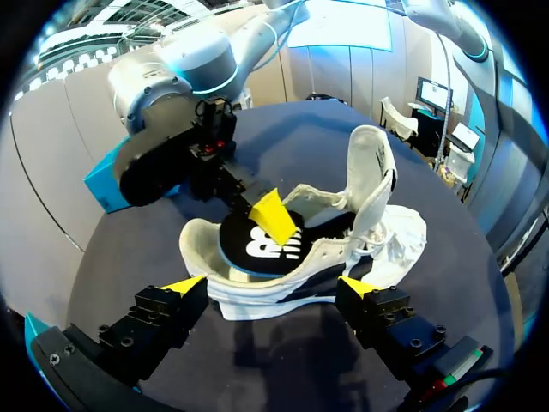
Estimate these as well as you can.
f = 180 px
3D dist the point at (x=205, y=221) to the point at (x=228, y=197) (metres) = 0.03
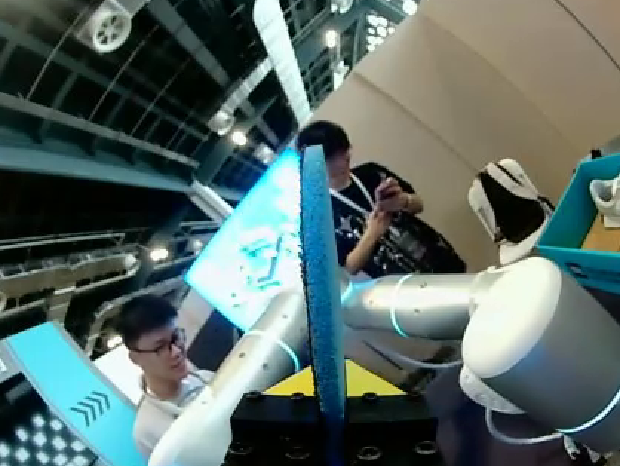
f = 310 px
3D dist the point at (x=285, y=253) to the point at (x=174, y=244) (metres) = 7.06
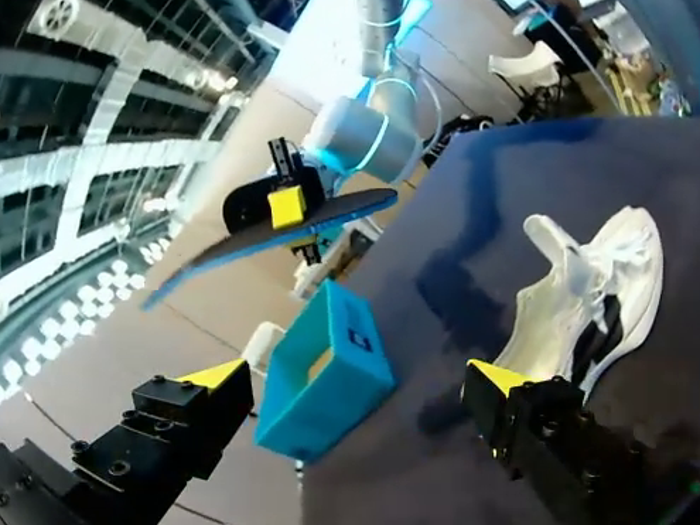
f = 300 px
3D dist the point at (x=446, y=302) to the point at (x=171, y=409) (metres) = 0.53
